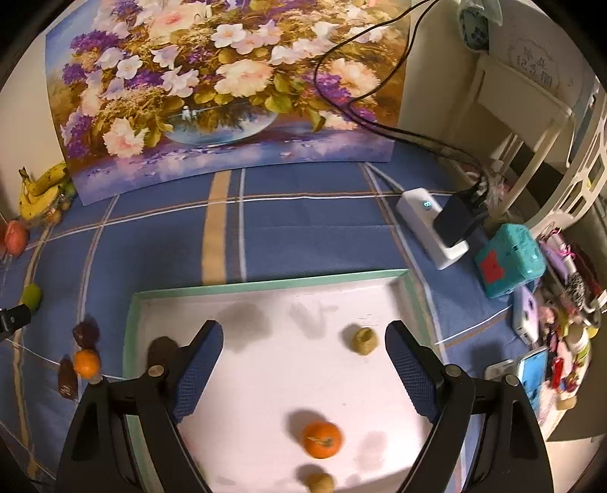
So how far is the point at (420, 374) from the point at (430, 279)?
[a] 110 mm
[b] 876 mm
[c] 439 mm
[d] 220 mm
d
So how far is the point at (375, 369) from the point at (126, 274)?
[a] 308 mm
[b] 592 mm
a
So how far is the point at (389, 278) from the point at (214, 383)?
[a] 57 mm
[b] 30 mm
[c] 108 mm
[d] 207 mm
d
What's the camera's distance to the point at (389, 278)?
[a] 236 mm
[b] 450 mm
a
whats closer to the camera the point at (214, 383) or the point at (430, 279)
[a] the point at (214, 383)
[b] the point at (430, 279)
a
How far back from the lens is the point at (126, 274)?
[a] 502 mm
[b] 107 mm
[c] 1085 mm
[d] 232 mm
d
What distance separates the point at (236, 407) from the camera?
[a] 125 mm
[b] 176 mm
b
